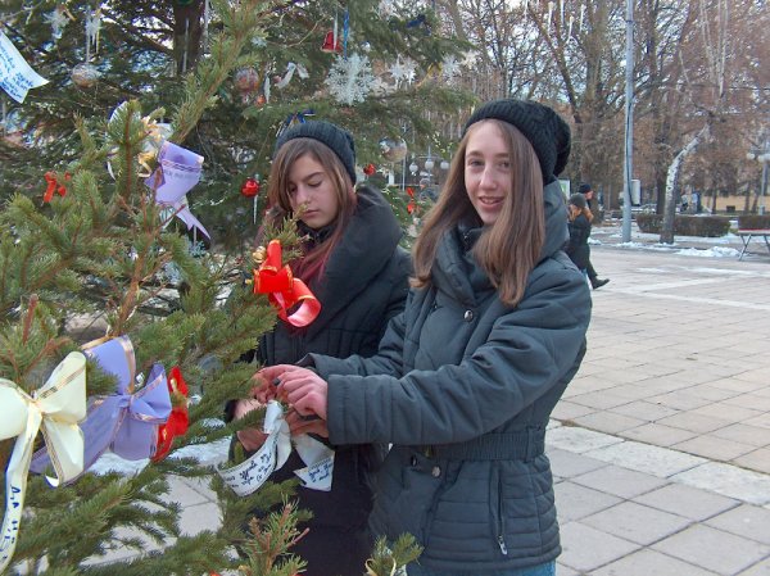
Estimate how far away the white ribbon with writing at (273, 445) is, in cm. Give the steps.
Edge pixels: (218, 471), (333, 471)
Actual size ≈ 23.3 cm
Size in the image = 333 - 218 = 115 px
Focal length ≈ 800 px
Distance from the camera = focal length × actual size / size in the image = 800 × 23.3 / 115 = 162.1 cm
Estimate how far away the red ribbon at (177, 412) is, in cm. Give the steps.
Edge pixels: (177, 366), (158, 461)
Actual size ≈ 16.1 cm
Size in the image = √((177 - 158)² + (461 - 366)²) = 97 px
Distance from the camera = focal length × actual size / size in the image = 800 × 16.1 / 97 = 132.8 cm
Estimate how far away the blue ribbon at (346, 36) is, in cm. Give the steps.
Edge pixels: (346, 9), (346, 57)
Actual size ≈ 30.6 cm
Size in the image = 57 - 9 = 48 px
Distance from the camera = focal length × actual size / size in the image = 800 × 30.6 / 48 = 510.0 cm
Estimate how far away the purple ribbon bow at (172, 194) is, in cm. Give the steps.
Edge pixels: (164, 140), (209, 237)
Actual size ≈ 20.3 cm
Size in the image = √((209 - 164)² + (237 - 140)²) = 107 px
Distance from the camera = focal length × actual size / size in the image = 800 × 20.3 / 107 = 151.8 cm
